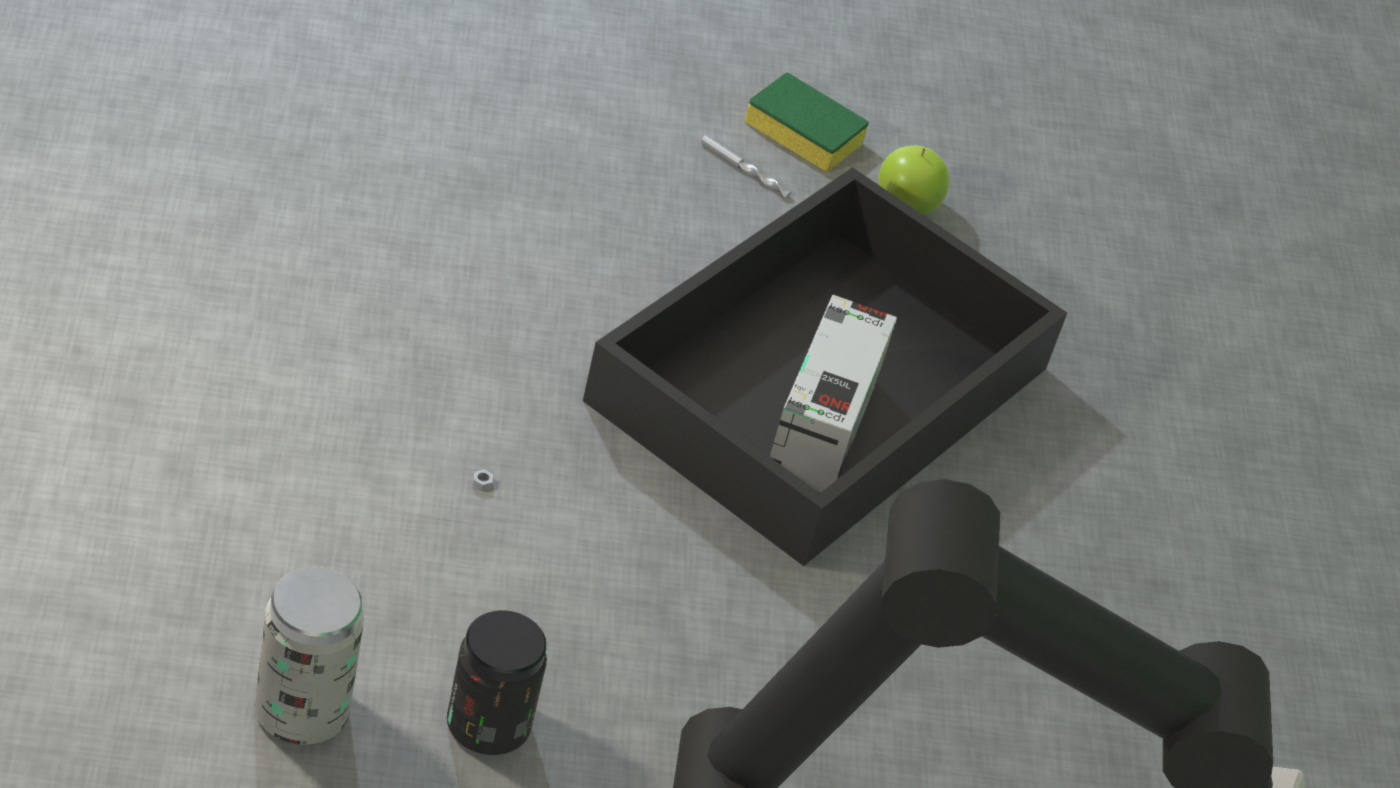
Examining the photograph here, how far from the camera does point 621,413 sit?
8.287ft

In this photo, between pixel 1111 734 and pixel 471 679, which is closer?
pixel 471 679

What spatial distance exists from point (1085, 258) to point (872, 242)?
229 millimetres

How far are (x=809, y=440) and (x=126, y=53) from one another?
0.811 metres

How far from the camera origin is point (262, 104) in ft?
9.056

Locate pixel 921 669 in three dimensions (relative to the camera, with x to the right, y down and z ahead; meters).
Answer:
(0.188, 0.234, 2.402)

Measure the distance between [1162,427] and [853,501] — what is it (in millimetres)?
371

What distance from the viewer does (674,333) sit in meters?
2.598

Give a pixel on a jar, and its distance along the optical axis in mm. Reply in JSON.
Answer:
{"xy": [309, 655], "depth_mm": 2144}

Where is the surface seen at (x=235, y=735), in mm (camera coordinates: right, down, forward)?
(-364, 268, 2222)

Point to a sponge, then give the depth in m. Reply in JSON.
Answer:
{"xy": [806, 121], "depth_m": 2.850}

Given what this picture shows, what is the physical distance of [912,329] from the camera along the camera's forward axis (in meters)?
2.700

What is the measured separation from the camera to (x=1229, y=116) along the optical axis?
3.039m

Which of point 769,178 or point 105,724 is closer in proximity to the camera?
point 105,724

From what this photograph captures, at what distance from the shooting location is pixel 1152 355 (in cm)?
274.2

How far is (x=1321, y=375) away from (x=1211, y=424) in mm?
153

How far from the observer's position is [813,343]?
253.4 centimetres

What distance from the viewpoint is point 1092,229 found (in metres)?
2.861

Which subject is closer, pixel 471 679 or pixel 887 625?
pixel 887 625
